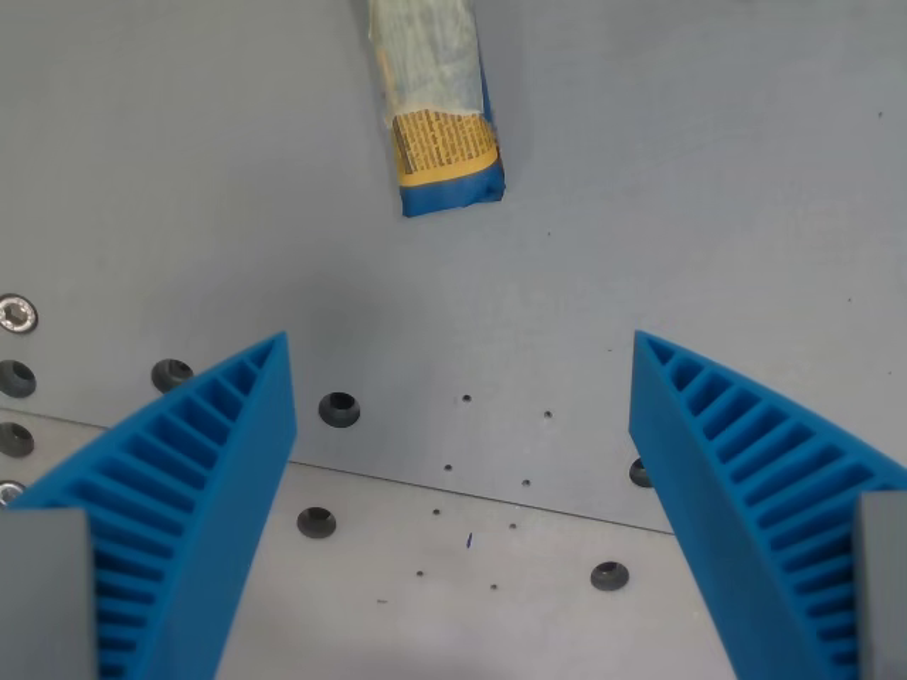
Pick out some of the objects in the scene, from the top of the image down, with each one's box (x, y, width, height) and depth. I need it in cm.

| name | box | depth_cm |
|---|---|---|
| blue and yellow packet | [371, 0, 134, 217] | 29.3 |
| silver metal screw | [0, 295, 38, 39] | 34.5 |
| silver metal screw | [0, 480, 24, 27] | 37.8 |

